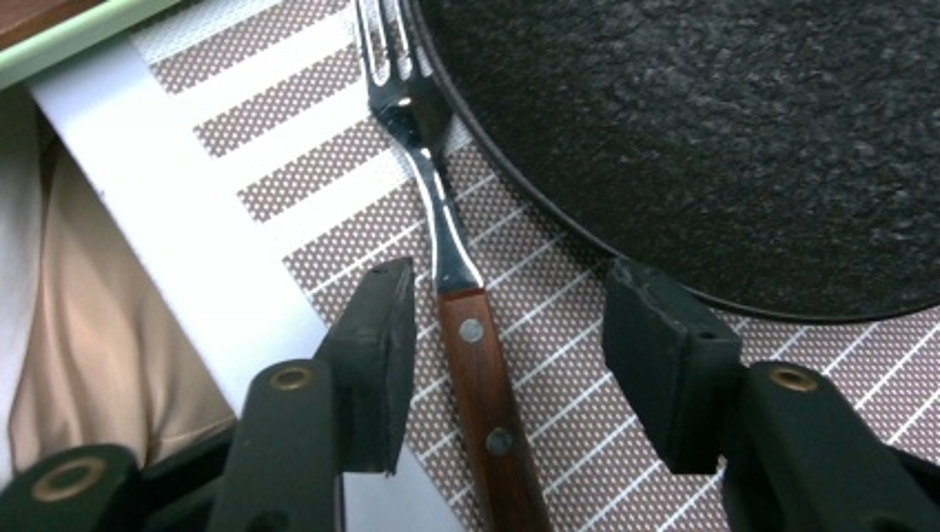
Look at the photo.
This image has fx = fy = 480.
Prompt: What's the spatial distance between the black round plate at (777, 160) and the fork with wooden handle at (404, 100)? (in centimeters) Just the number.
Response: 10.9

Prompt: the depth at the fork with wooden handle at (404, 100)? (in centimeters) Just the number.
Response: 13.7

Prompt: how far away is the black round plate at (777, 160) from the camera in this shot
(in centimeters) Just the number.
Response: 13.8

